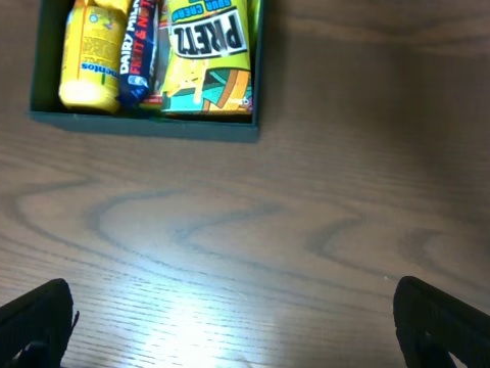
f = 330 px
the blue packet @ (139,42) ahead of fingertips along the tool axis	25.8 cm.
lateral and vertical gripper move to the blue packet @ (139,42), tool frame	8.3 cm left, 6.2 cm up.
